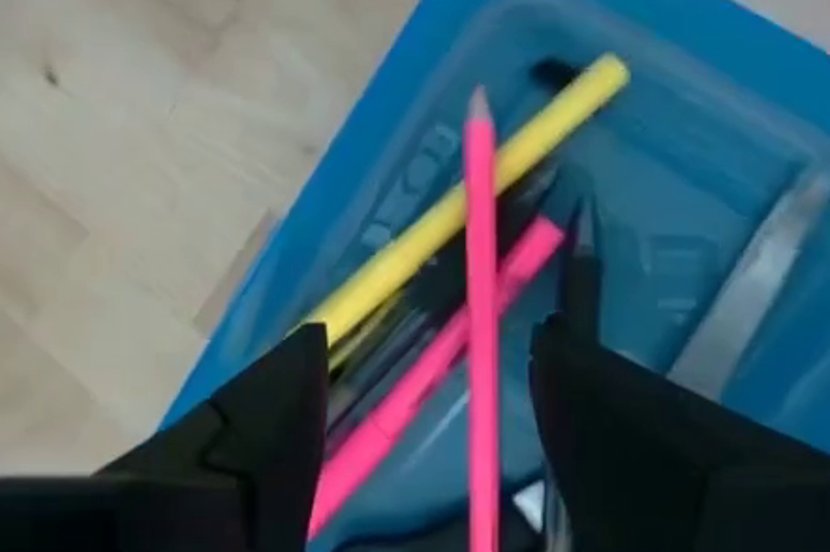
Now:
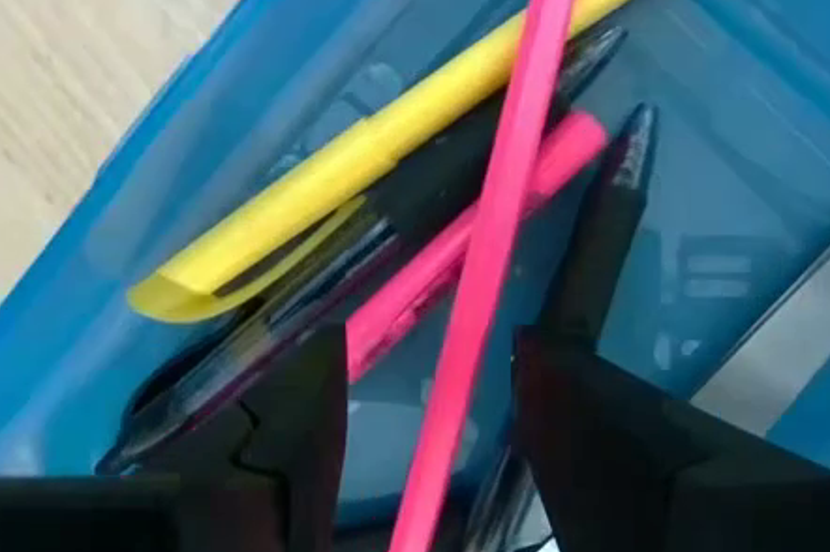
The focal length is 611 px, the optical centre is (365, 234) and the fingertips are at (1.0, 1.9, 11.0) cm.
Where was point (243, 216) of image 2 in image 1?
[327, 307]
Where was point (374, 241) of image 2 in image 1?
[411, 320]
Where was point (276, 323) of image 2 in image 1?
[354, 382]
